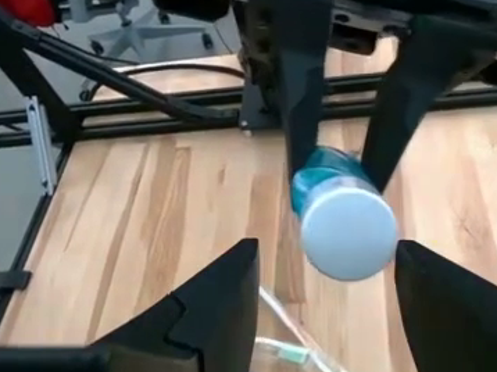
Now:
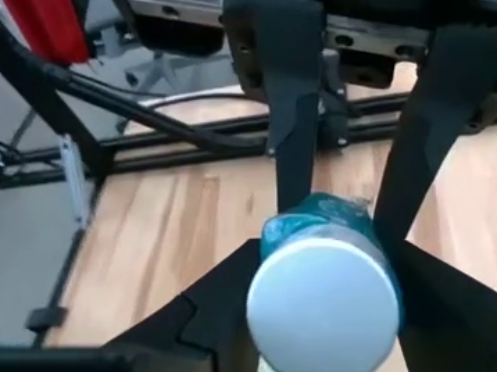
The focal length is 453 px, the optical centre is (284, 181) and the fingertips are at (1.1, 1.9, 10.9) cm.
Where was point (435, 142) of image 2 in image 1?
[413, 108]
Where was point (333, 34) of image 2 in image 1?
[334, 13]
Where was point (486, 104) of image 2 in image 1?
[453, 80]
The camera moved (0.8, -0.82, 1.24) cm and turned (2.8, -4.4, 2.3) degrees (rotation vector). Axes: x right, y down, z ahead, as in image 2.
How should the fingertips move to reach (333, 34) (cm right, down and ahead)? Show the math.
Same point in image 1: (334, 13)
Lens distortion: too large to triangulate
Depth ≈ 15.1 cm
Right of the camera = (x - centre x) × depth / focal length = (333 - 284) × 15.1 / 453 = 1.6 cm
Down from the camera = (y - centre y) × depth / focal length = (34 - 181) × 15.1 / 453 = -4.9 cm
Offset = (right, down, depth) - fingertips = (1.6, -4.9, 15.1) - (1.1, 1.9, 10.9) = (0.5, -6.8, 4.2) cm
Would closing now pinch that exact spot? no
